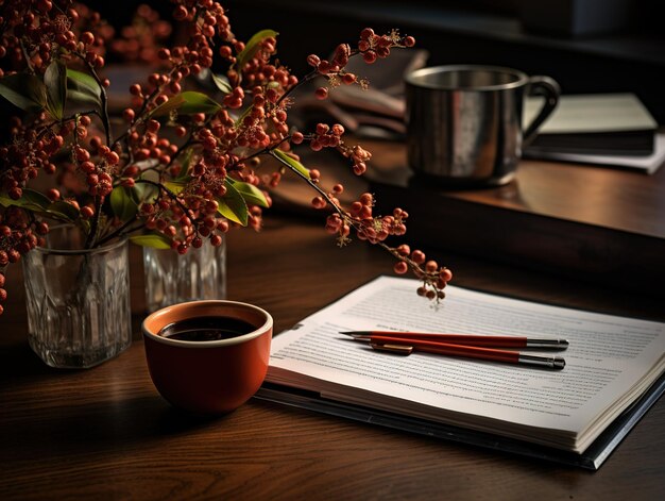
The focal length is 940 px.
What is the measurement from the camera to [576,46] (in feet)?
5.69

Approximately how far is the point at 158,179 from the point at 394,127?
703mm

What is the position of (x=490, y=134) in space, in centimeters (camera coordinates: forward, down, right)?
(129, -16, 22)

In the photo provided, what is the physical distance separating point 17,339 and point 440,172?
0.61 meters

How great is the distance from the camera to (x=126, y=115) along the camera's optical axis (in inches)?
36.8

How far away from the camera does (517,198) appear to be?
128 cm

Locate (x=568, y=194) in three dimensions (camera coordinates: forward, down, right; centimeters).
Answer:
(130, -8, 33)

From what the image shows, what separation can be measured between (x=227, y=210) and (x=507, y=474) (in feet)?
1.11

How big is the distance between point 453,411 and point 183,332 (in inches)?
10.0

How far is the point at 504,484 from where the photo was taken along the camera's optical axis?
749mm

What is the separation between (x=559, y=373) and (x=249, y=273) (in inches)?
17.8

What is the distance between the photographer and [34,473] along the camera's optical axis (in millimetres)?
771

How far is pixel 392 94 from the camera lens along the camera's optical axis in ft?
5.77

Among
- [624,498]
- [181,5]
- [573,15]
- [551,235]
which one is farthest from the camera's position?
[573,15]

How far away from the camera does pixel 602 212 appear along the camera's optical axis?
121cm

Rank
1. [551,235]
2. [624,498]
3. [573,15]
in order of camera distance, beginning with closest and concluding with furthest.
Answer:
[624,498], [551,235], [573,15]

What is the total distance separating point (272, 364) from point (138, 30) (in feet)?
4.19

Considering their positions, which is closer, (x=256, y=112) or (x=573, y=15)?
(x=256, y=112)

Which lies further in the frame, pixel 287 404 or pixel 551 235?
pixel 551 235

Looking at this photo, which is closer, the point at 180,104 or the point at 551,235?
the point at 180,104

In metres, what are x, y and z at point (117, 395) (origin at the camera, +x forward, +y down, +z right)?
(0.90, 0.14, -0.21)

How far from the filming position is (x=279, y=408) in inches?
34.5

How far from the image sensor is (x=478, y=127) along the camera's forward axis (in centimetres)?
129
